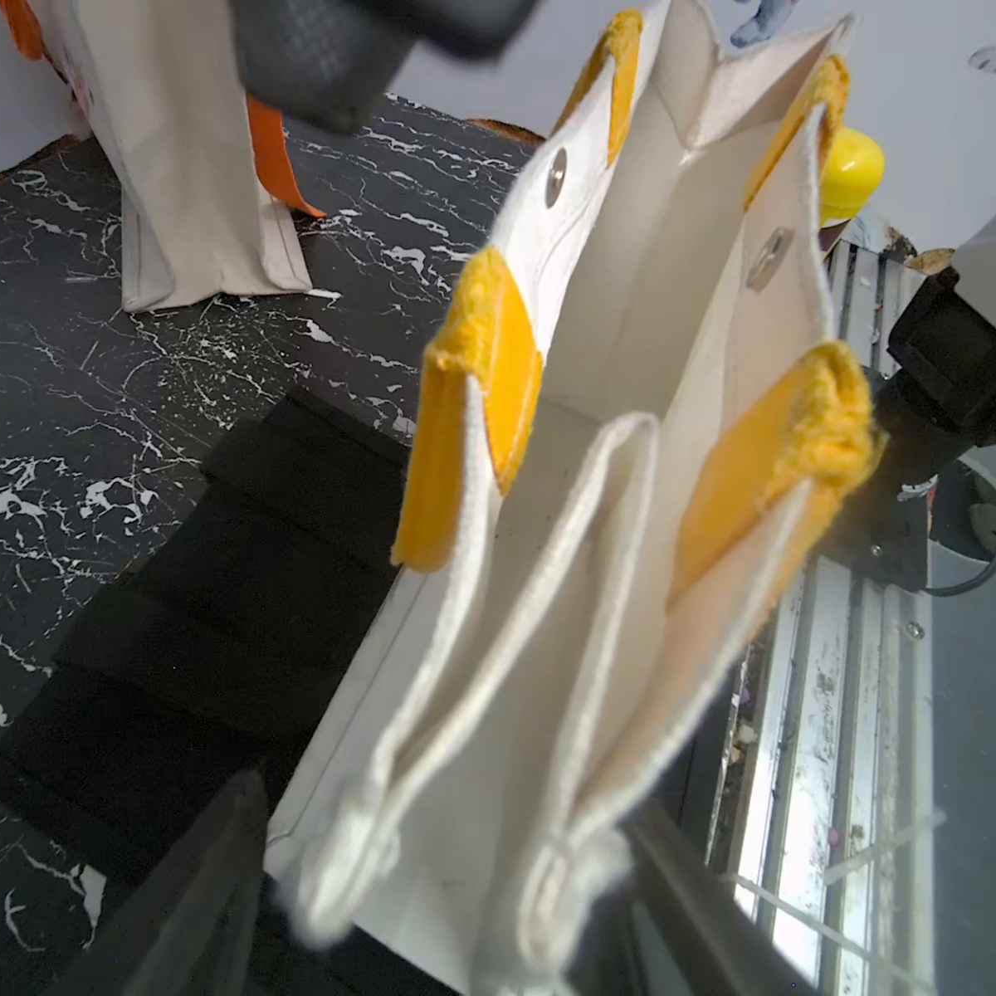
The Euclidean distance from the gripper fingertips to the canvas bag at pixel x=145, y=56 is 42.4 cm.
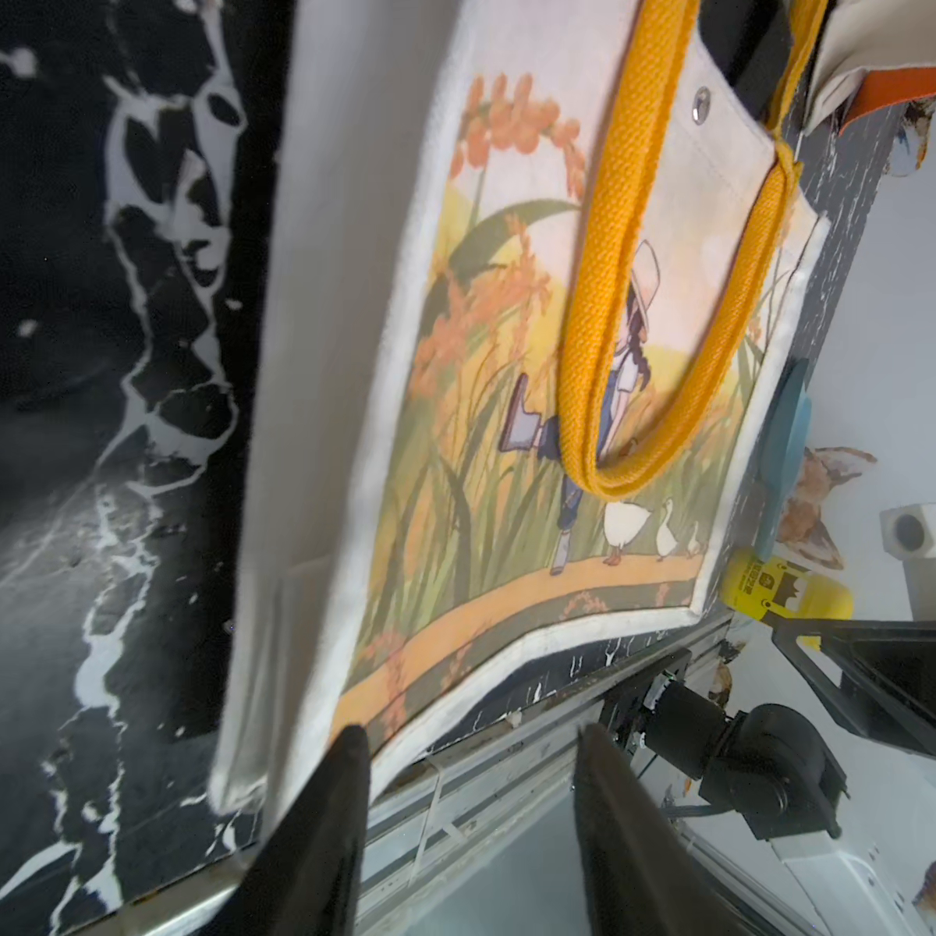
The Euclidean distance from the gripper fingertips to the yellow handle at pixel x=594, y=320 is 12.8 cm.
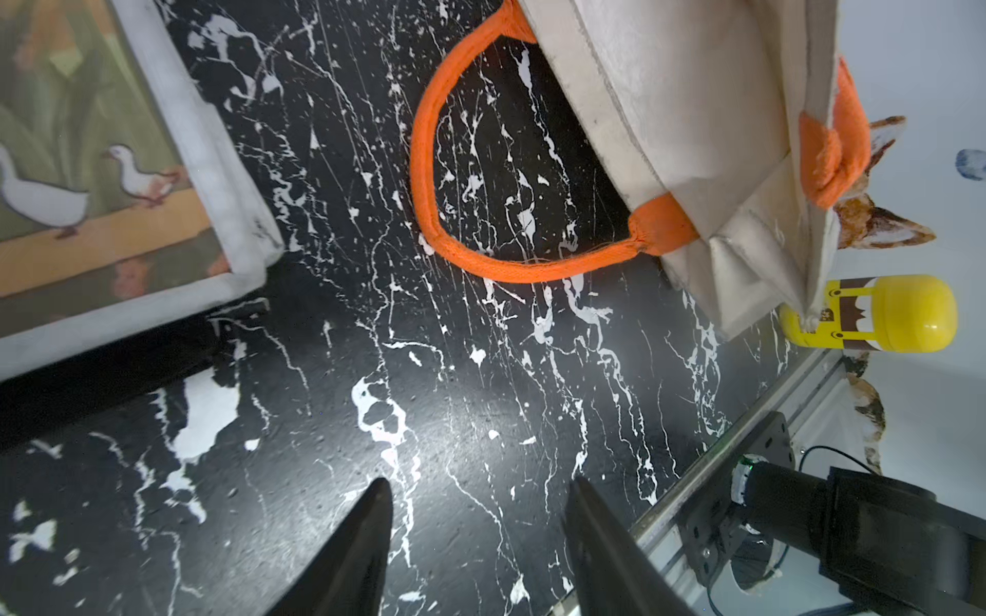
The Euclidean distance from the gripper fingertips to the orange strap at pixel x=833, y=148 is 20.1 cm.
